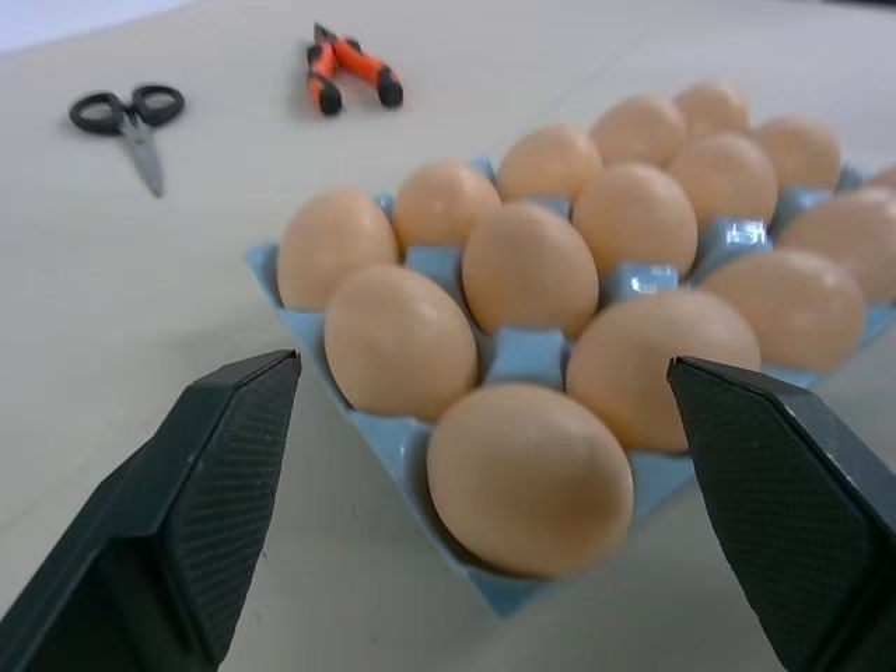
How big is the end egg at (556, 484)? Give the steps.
True size ≈ 4.3 cm
Edge pixels: (428, 461), (633, 498)
Size in the image = sqrt((633 - 428)^2 + (498 - 461)^2) = 208 px
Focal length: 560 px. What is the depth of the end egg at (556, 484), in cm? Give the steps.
Depth = focal length * true size / size in the image = 560 * 4.3 / 208 = 11.6 cm
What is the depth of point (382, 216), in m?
0.186
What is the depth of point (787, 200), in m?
0.197
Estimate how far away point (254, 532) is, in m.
0.078
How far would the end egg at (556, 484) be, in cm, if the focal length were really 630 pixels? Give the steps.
Depth = focal length * true size / size in the image = 630 * 4.3 / 208 = 13.0 cm
